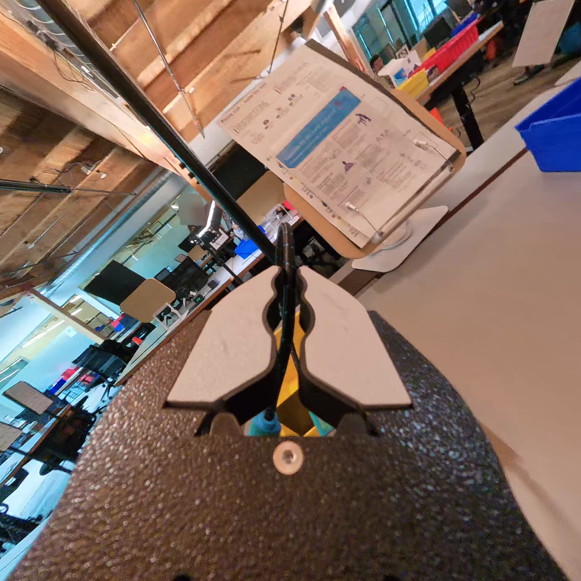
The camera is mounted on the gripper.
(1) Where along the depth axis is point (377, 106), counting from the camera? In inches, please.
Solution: 20.2 inches
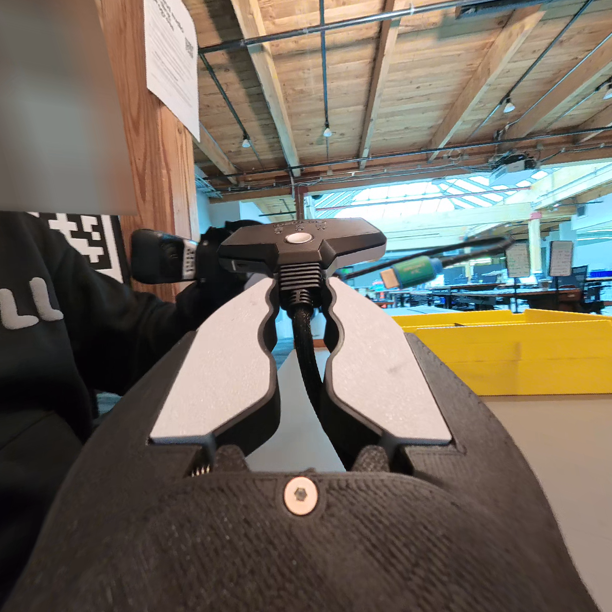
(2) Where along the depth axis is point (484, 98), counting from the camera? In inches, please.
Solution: 152.3 inches
